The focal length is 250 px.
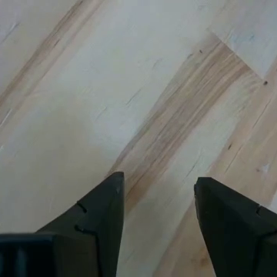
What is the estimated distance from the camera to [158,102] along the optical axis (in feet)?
0.401

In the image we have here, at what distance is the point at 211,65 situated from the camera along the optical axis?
13.1cm

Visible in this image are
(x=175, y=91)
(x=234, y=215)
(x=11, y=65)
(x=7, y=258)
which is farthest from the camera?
(x=175, y=91)

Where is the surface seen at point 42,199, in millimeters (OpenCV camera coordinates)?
(-41, 26, 106)

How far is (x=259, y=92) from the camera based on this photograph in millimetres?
140

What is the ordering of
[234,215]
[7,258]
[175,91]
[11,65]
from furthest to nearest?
[175,91]
[11,65]
[234,215]
[7,258]

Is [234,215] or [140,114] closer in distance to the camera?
[234,215]

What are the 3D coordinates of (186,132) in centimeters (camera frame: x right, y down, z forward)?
(2.4, -0.3, 12.6)

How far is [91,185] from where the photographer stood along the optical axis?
112 mm

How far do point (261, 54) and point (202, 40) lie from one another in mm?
38

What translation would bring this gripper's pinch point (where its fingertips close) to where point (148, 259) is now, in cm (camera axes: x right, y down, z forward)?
(-0.6, 3.8, 0.9)

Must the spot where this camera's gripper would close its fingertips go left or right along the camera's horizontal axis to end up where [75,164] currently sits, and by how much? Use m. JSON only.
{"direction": "left", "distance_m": 0.038}

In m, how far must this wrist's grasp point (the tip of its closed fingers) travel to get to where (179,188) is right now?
0.018

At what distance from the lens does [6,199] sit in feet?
0.335

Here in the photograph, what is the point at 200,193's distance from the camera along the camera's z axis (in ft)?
0.318

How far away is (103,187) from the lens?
0.088 metres

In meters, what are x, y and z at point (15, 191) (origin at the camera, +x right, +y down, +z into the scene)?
(-0.051, 0.022, 0.103)

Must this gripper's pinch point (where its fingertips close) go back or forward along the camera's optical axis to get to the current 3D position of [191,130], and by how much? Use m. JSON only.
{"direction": "forward", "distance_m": 0.018}

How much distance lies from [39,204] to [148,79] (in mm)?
75

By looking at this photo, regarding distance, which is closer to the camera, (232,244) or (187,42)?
(232,244)

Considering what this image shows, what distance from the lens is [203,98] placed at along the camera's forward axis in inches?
5.10

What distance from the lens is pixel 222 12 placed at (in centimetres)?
13.5

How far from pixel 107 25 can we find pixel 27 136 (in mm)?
62

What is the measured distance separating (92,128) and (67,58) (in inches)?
1.30

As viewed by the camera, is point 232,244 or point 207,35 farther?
point 207,35

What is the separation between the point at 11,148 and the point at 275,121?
138 mm
